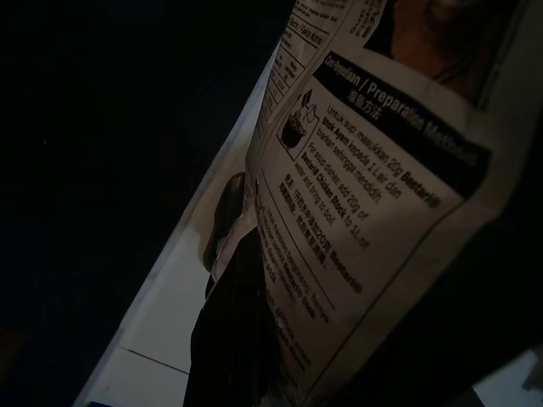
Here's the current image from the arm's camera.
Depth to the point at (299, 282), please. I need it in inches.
2.6 inches
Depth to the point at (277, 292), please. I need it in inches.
2.8 inches
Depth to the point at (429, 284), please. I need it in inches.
2.6 inches
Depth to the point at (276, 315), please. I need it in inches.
2.8 inches
